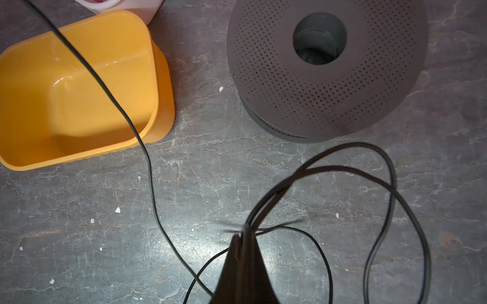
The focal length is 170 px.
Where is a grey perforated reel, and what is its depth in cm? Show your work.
Pixel: (326, 100)
Edges: (230, 71), (420, 71)
Size in pixels = 420 − 230 = 190 px
Physical size ≈ 18.7 cm
Depth = focal length × physical size / size in pixels = 170 × 18.7 / 190 = 16.7 cm
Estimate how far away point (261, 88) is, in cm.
18.4
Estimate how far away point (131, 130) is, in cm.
27.1
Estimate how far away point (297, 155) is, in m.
0.239
